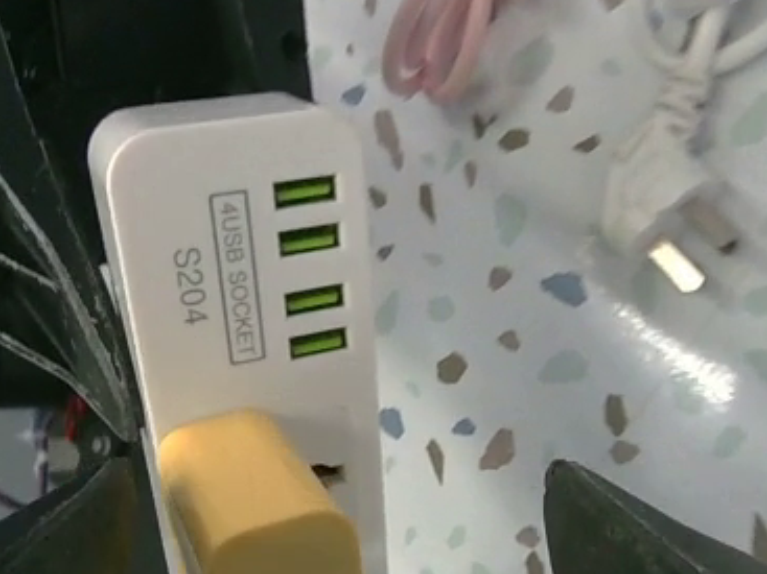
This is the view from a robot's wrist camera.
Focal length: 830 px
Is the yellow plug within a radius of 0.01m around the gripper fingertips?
no
